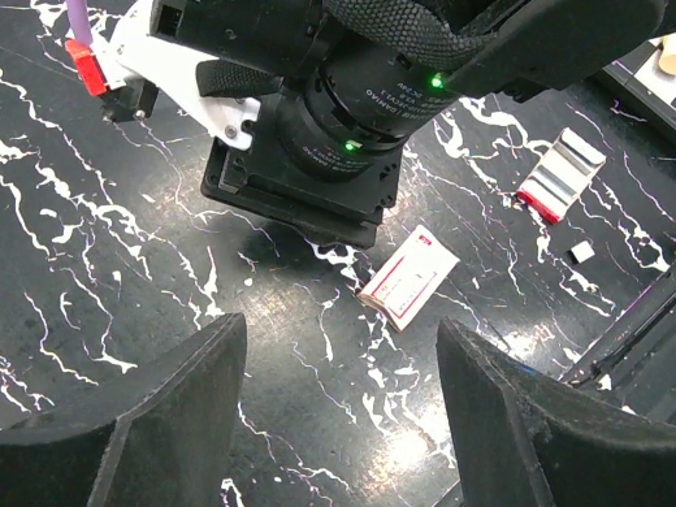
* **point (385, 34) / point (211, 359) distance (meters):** 0.105
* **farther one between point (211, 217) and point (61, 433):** point (211, 217)
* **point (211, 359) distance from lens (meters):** 0.111
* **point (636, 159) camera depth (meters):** 0.407
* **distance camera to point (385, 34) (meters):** 0.152
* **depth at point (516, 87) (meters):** 0.158
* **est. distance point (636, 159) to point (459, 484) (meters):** 0.290
